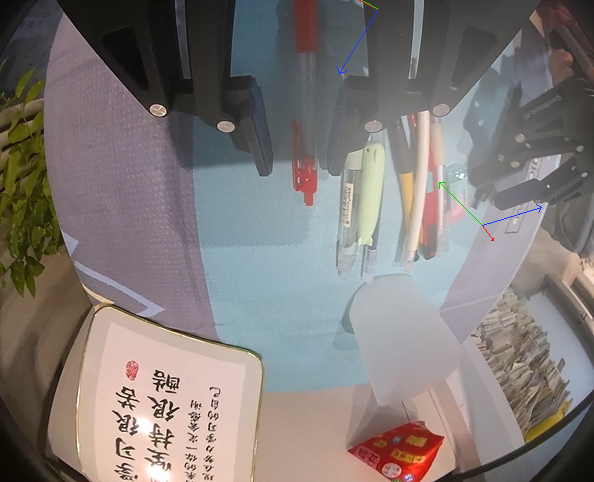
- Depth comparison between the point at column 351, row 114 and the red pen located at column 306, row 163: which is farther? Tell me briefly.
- the red pen located at column 306, row 163
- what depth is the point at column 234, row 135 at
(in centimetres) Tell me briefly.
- It's 8.2 centimetres away.
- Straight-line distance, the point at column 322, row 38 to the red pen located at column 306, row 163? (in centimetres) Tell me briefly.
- It comes to 7.7 centimetres.
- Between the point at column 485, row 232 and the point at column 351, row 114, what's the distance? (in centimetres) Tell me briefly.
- I'd say 21.5 centimetres.
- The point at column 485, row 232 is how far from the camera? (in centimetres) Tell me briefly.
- About 18.2 centimetres from the camera.
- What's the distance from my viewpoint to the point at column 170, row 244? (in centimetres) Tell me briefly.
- 14.7 centimetres or so.
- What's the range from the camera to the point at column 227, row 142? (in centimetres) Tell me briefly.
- Its depth is about 11.9 centimetres.
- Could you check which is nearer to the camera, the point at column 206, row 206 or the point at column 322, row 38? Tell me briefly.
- The point at column 322, row 38 sits closer.
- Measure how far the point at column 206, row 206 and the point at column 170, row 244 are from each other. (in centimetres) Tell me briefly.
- It's about 4.4 centimetres.
